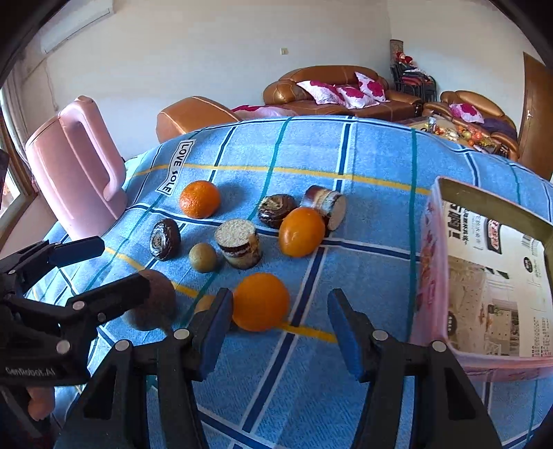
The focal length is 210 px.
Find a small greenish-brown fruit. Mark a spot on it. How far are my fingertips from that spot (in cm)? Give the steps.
Where the fingertips would meet: at (280, 296), depth ~ 12.9 cm
Small greenish-brown fruit: at (203, 256), depth ~ 16.3 cm
Forward = object depth - fingertip depth = 16.3 - 12.9 = 3.4 cm
Right of the fingertips ~ -6.2 cm
Down from the fingertips ~ -2.1 cm
Distance = sqrt(forward**2 + right**2 + down**2) = sqrt(3.4**2 + (-6.2)**2 + (-2.1)**2) = 7.4 cm
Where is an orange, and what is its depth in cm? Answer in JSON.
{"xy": [261, 301], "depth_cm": 11.9}
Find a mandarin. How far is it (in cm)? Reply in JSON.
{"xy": [200, 199], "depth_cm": 20.7}
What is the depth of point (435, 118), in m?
1.454
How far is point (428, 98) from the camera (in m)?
2.244
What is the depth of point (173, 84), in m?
1.456
